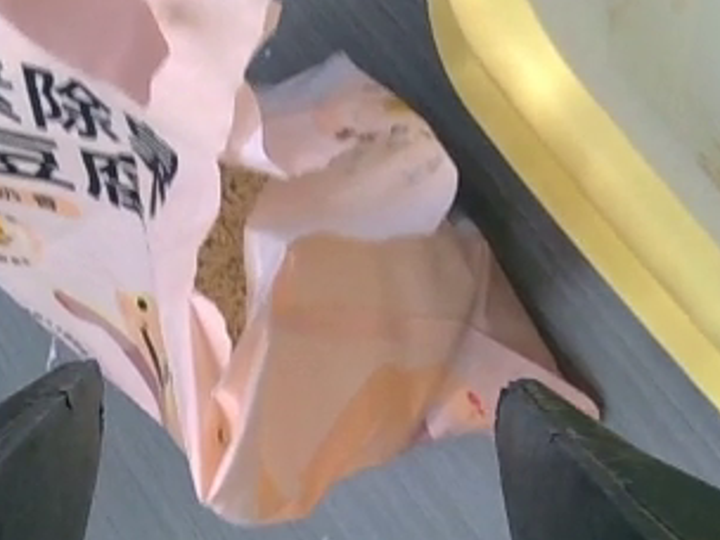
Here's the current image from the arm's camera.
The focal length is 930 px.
Which sits in front relative to the camera, the surface at [553, 375] or the surface at [441, 155]? Tell me briefly.

Closer: the surface at [441, 155]

I need the actual distance from the surface at [441, 155] to the surface at [553, 375], not the on-screen one. Use inches. Tell me briefly.

It comes to 6.3 inches.

Please determine how far apart the surface at [718, 34] and the surface at [259, 216] are. Use inches. Tell me briefly.

approx 8.0 inches

The surface at [652, 268] is how far from the surface at [349, 24], in inches? Tell me briefly.

Looks like 8.3 inches.

camera to the surface at [718, 34] distance pls
Use inches. Tell me briefly.

Looks like 12.5 inches.

What depth does the camera see the surface at [652, 268] at, in inches? Tell me briefly.

About 7.9 inches.

What depth does the camera see the surface at [607, 373] at, in inches? Tell me briefly.

13.6 inches, roughly.

From where the camera stands, is the surface at [349, 24] or the surface at [259, 216] closer? Tell me briefly.

The nearer one is the surface at [259, 216].

